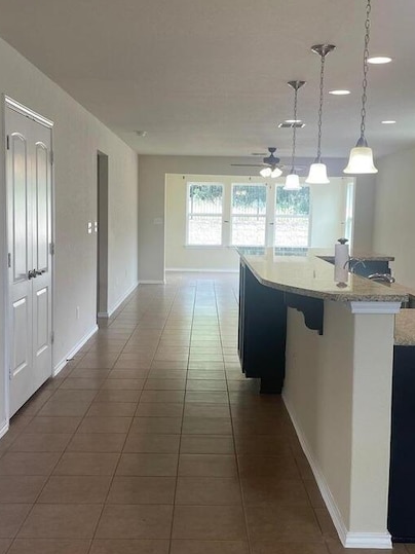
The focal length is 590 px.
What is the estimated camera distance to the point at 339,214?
512 inches

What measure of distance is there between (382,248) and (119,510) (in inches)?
331

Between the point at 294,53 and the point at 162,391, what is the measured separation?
2575 mm

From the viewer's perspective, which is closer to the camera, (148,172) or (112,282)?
(112,282)

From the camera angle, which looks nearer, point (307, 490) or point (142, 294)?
point (307, 490)

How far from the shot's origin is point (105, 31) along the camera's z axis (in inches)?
129

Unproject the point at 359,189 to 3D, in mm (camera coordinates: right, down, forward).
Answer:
(2745, -1580, 10740)

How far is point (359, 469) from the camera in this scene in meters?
2.41

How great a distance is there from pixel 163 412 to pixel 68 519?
1.48m

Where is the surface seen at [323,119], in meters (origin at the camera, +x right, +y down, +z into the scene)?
(1.24, -1.68, 6.36)

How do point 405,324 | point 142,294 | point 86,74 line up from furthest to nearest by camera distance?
point 142,294 > point 86,74 > point 405,324

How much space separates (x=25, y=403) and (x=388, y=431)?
2.66 m

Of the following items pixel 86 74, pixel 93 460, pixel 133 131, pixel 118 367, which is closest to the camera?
pixel 93 460

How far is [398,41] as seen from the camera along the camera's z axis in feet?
11.3

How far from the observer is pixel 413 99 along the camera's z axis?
5184 mm

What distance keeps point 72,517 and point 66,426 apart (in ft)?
3.83

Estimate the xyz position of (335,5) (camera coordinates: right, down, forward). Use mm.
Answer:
(617, -1308, 2866)

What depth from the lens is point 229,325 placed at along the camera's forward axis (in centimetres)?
729

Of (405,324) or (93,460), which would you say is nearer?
(405,324)

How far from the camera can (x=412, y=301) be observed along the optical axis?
3642 millimetres

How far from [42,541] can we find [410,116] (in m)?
5.33

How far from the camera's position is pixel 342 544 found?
8.03ft

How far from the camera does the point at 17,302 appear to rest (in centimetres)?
385
